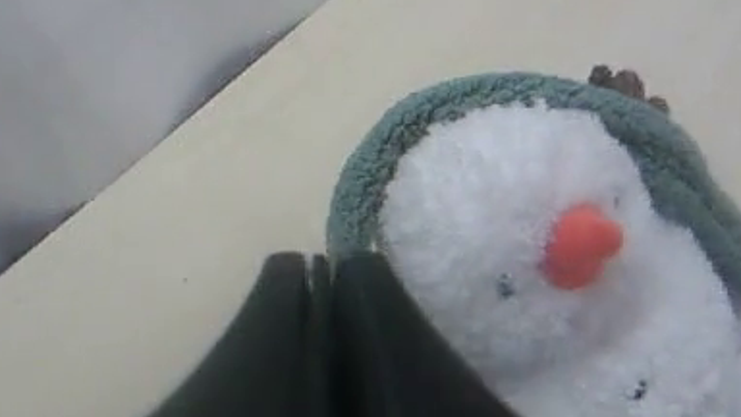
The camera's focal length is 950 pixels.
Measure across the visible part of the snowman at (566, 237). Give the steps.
Actual size ≈ 17.1 cm
Endpoints: (408, 99), (731, 380)
Apparent size = sqrt((731 - 408)^2 + (380 - 99)^2) = 428 px
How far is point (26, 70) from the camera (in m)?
0.595
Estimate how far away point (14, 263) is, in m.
0.638
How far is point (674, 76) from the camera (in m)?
0.596
